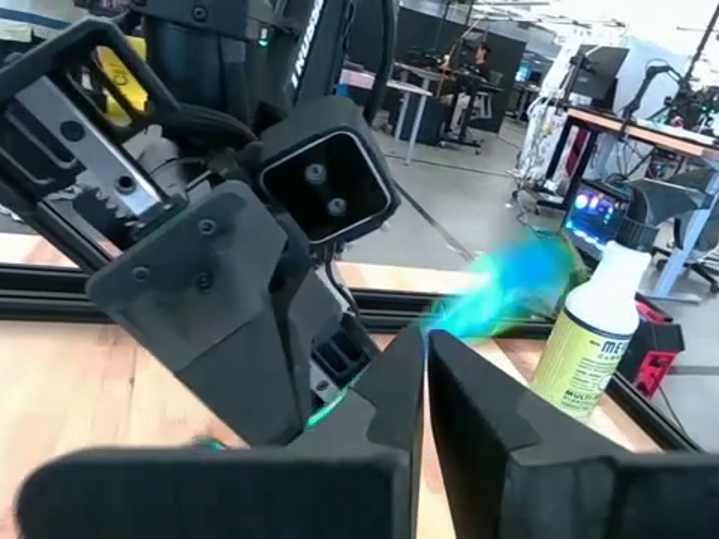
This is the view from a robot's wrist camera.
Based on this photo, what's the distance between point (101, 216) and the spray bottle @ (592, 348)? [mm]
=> approx. 424 mm
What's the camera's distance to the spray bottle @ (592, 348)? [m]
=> approx. 0.444 m
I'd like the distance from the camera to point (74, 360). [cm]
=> approx. 42.5 cm
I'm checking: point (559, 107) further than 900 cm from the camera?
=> no
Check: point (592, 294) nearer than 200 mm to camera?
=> no
